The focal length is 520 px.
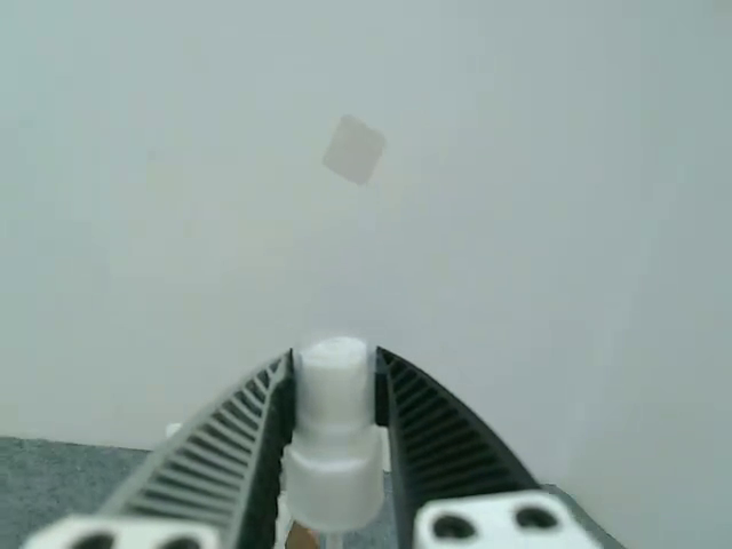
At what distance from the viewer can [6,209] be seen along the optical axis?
0.428 m

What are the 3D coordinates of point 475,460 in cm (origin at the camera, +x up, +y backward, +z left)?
(-3.1, -8.9, -1.9)

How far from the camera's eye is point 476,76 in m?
0.495

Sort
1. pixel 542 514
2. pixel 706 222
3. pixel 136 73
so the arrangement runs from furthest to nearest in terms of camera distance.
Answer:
pixel 706 222
pixel 136 73
pixel 542 514

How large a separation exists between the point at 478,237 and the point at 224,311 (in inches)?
10.97

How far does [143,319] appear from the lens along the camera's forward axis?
49.3 cm

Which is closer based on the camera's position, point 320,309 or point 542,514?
point 542,514

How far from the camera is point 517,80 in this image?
507 mm

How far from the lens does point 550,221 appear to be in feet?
1.884

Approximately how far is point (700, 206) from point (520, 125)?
0.861 ft

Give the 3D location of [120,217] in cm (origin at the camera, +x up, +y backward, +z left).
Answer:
(5.5, -45.8, 21.7)

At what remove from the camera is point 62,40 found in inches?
15.56

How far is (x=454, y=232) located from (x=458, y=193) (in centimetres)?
4.2

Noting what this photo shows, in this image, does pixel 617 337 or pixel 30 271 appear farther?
pixel 617 337

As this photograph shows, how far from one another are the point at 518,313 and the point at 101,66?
486 mm

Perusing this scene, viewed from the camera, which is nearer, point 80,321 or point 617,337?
point 80,321

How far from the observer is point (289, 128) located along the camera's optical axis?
470 millimetres

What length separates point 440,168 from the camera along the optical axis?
1.709 feet

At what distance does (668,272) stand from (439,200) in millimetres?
319

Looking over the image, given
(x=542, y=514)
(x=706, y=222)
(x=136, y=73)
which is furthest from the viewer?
(x=706, y=222)

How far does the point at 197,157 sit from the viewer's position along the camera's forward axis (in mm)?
456

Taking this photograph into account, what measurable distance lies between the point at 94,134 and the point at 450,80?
1.040 ft

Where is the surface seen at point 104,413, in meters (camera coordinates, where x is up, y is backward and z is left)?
(-0.132, -0.510, 0.257)
